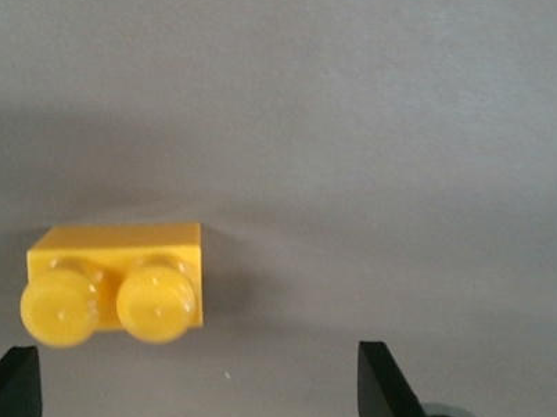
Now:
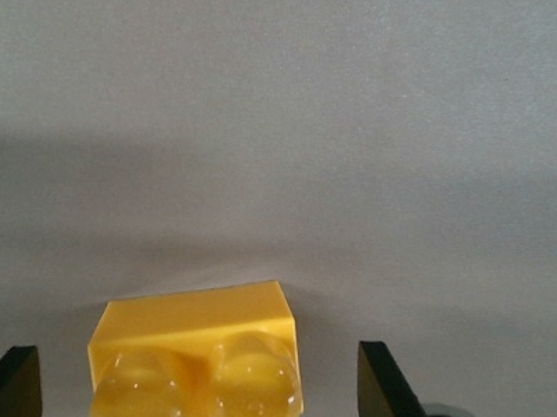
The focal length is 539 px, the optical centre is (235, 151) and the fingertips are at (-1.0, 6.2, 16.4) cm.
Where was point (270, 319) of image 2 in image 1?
[182, 245]
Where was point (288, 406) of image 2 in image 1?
[184, 312]
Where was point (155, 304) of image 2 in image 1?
[92, 230]
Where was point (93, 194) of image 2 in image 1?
[48, 133]
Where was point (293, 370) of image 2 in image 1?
[192, 287]
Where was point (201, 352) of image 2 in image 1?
[120, 265]
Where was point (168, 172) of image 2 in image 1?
[113, 121]
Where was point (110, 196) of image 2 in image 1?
[62, 136]
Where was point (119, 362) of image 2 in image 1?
[52, 266]
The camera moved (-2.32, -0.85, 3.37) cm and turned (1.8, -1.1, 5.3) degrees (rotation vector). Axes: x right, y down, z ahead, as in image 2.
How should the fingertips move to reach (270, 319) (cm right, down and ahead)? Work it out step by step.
Match in image 1: (182, 245)
Lens distortion: small
With the camera's turn undone = (182, 245) rotated by (-1.8, 1.1, -5.3) degrees = (202, 266)
Shift in x = 202 - 270 = -68 px
Pixels from centre = 202 - 235 = -33 px
Depth = (focal length × move right - pixels from centre × move ahead) / shift = (539 × (-2.32) - (-33) × 3.37) / (-68) = (-1250.48 - (-111.21)) / (-68) = -1139.27 / (-68) = 16.8 cm
Right of the camera = (x - centre x) × depth / focal length = (270 - 235) × 16.8 / 539 = 1.1 cm
Down from the camera = (y - centre y) × depth / focal length = (319 - 151) × 16.8 / 539 = 5.2 cm
From the fingertips = (right, down, depth) - fingertips = (1.1, 5.2, 16.8) - (-1.0, 6.2, 16.4) = (2.1, -1.0, 0.4) cm
Between the fingers? maybe
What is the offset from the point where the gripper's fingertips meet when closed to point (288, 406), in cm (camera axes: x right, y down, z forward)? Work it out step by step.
Match in image 1: (184, 312)
Lens distortion: small
With the camera's turn undone = (184, 312) rotated by (-1.8, 1.1, -5.3) degrees = (210, 334)
Shift in x = 210 - 288 = -78 px
Pixels from centre = 210 - 235 = -25 px
Depth = (focal length × move right - pixels from centre × move ahead) / shift = (539 × (-2.32) - (-25) × 3.37) / (-78) = (-1250.48 - (-84.25)) / (-78) = -1166.23 / (-78) = 15.0 cm
Right of the camera = (x - centre x) × depth / focal length = (288 - 235) × 15.0 / 539 = 1.5 cm
Down from the camera = (y - centre y) × depth / focal length = (406 - 151) × 15.0 / 539 = 7.1 cm
From the fingertips = (right, down, depth) - fingertips = (1.5, 7.1, 15.0) - (-1.0, 6.2, 16.4) = (2.5, 0.9, -1.4) cm
Between the fingers? maybe
